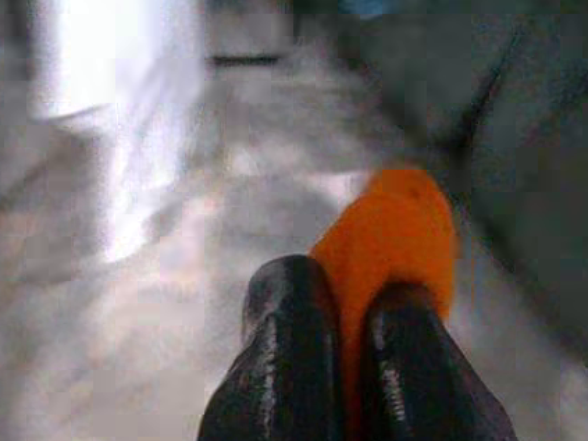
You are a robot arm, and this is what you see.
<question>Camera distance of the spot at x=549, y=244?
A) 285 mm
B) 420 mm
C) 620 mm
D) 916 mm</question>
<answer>D) 916 mm</answer>
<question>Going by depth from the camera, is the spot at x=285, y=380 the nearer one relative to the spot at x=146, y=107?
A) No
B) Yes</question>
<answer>B) Yes</answer>
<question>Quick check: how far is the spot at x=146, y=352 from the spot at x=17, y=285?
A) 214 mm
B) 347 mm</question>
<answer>A) 214 mm</answer>
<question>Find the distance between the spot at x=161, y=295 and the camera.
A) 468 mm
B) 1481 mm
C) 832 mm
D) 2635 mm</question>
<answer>C) 832 mm</answer>
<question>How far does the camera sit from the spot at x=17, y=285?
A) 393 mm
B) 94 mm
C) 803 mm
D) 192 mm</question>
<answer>C) 803 mm</answer>
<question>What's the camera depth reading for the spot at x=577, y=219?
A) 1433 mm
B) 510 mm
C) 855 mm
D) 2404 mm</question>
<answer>C) 855 mm</answer>
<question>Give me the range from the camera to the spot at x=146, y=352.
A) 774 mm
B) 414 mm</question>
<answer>A) 774 mm</answer>
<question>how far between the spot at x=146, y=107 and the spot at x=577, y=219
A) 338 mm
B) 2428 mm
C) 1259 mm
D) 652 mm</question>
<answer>D) 652 mm</answer>
